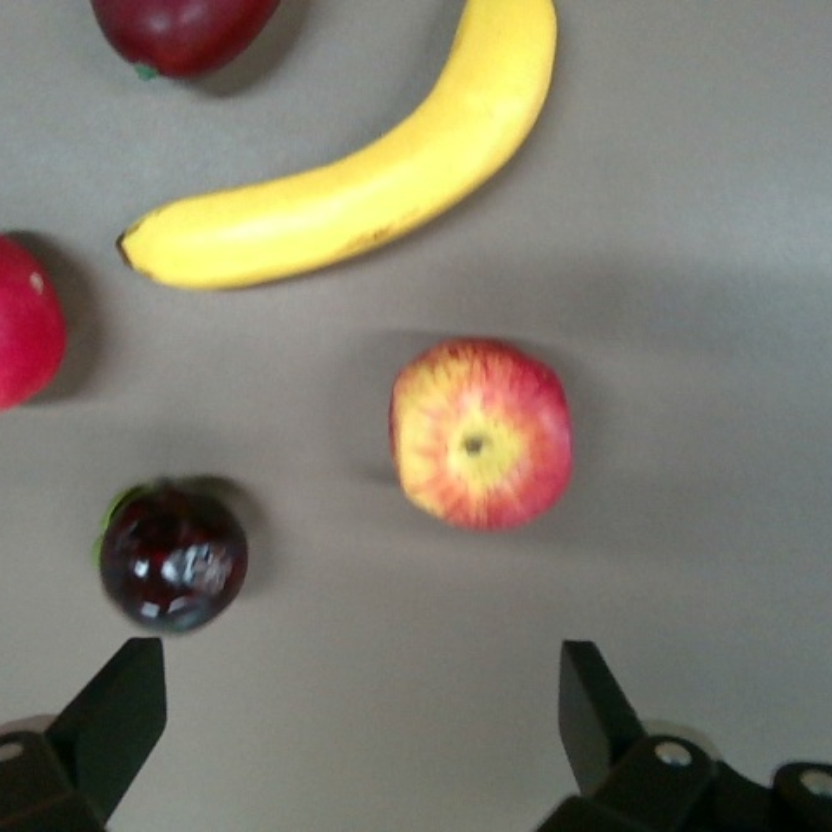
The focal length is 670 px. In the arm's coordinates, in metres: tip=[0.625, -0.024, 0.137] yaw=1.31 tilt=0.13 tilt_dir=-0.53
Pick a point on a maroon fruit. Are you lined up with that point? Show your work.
Maroon fruit: pixel (174, 546)
Spot straight below the gripper: (392, 493)
Gap right in the picture ≈ -0.083 m
Gap up in the picture ≈ -0.007 m
Picture right, in the arm's axes = (cos(yaw), sin(yaw)) = (cos(1.31), sin(1.31)) = (0.258, 0.966)
Picture up, in the arm's axes = (-sin(yaw), cos(yaw)) = (-0.966, 0.258)
Move = gap right * picture right + gap up * picture up = -0.083 * (0.258, 0.966) + (-0.007) * (-0.966, 0.258) = (-0.015, -0.082) m
Goal = tip + move = (0.625, -0.024) + (-0.015, -0.082) = (0.610, -0.106) m
Length of the move = sqrt((-0.015)^2 + (-0.082)^2) = 0.083 m
Lined up (within 0.02 m)? 0.083 >= 0.02, so no
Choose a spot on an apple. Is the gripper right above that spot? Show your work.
Apple: pixel (481, 425)
Spot straight below the gripper: (392, 493)
Gap right in the picture ≈ 0.036 m
Gap up in the picture ≈ 0.045 m
Picture right, in the arm's axes = (cos(yaw), sin(yaw)) = (cos(1.31), sin(1.31)) = (0.258, 0.966)
Picture up, in the arm's axes = (-sin(yaw), cos(yaw)) = (-0.966, 0.258)
Move = gap right * picture right + gap up * picture up = 0.036 * (0.258, 0.966) + 0.045 * (-0.966, 0.258) = (-0.034, 0.046) m
Goal = tip + move = (0.625, -0.024) + (-0.034, 0.046) = (0.591, 0.022) m
Length of the move = sqrt((-0.034)^2 + 0.046^2) = 0.057 m
Lined up (within 0.02 m)? 0.057 >= 0.02, so no
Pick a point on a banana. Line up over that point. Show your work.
Banana: pixel (288, 226)
Spot straight below the gripper: (392, 493)
Gap right in the picture ≈ -0.033 m
Gap up in the picture ≈ 0.114 m
Picture right, in the arm's axes = (cos(yaw), sin(yaw)) = (cos(1.31), sin(1.31)) = (0.258, 0.966)
Picture up, in the arm's axes = (-sin(yaw), cos(yaw)) = (-0.966, 0.258)
Move = gap right * picture right + gap up * picture up = -0.033 * (0.258, 0.966) + 0.114 * (-0.966, 0.258) = (-0.119, -0.002) m
Goal = tip + move = (0.625, -0.024) + (-0.119, -0.002) = (0.506, -0.026) m
Length of the move = sqrt((-0.119)^2 + (-0.002)^2) = 0.119 m
Lined up before moving (within 0.02 m)? 0.119 >= 0.02, so no
